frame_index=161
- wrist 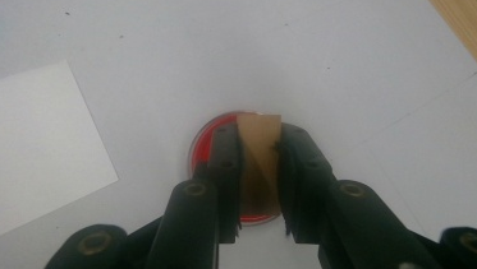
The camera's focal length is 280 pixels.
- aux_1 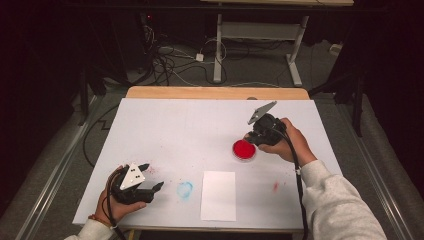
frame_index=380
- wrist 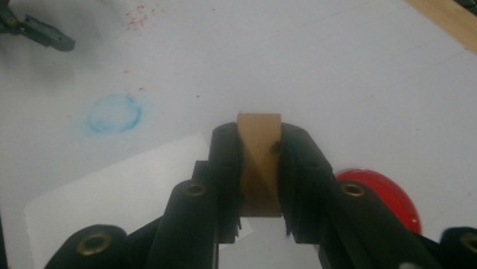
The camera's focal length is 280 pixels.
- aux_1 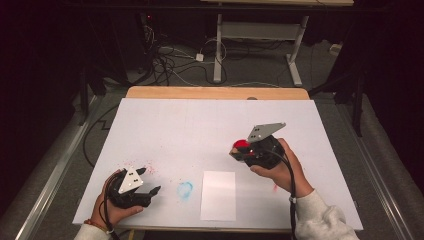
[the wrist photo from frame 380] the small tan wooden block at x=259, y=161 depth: 9.8 centimeters
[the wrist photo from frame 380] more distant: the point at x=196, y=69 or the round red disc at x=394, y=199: The point at x=196, y=69
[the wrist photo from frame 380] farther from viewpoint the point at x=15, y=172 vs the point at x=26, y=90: The point at x=26, y=90
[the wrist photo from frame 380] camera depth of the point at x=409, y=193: 23.5 centimeters
